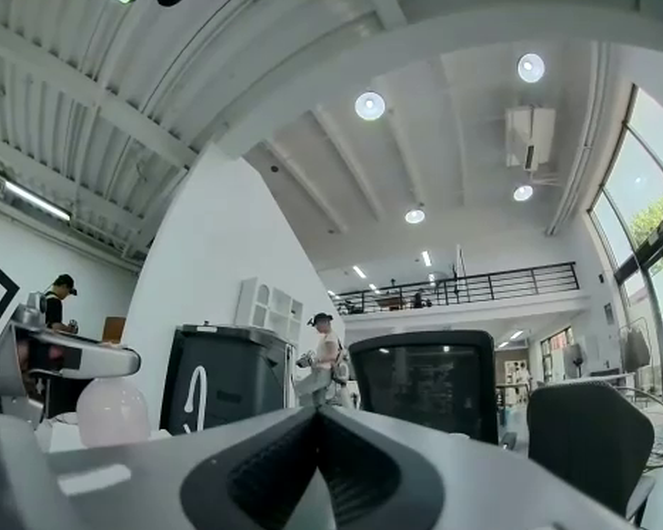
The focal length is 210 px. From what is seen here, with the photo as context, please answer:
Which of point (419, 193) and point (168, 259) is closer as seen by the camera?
point (168, 259)

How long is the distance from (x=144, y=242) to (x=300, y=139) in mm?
4150

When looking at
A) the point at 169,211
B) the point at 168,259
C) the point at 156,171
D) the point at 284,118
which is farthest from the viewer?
the point at 156,171

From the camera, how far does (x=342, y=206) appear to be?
266.15 inches

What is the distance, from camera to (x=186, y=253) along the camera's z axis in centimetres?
113.2

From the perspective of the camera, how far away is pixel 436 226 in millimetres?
6158

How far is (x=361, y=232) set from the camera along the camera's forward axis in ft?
23.421

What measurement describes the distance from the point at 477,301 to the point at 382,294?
105.89 inches

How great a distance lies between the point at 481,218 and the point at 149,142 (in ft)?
23.603

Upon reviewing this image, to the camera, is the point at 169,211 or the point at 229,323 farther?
the point at 229,323

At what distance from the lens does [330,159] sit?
5.488 metres

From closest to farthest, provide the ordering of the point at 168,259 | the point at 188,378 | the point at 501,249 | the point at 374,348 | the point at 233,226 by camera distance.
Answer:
the point at 374,348 < the point at 188,378 < the point at 168,259 < the point at 233,226 < the point at 501,249

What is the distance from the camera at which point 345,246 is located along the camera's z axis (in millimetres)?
7206

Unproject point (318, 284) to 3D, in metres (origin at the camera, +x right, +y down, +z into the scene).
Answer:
(-0.246, 0.379, 4.121)

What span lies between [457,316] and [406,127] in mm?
4647

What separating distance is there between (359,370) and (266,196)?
313.6cm

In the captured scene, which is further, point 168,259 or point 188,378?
point 168,259

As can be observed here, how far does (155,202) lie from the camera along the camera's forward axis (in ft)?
6.698

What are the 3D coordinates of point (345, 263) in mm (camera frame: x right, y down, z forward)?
(460, -52, 6993)

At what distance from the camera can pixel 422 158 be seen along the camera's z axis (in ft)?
16.495

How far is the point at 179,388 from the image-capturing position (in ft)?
2.764

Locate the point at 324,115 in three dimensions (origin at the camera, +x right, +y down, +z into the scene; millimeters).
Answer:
(-124, -3376, 4487)

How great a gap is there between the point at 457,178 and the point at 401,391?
633.7cm
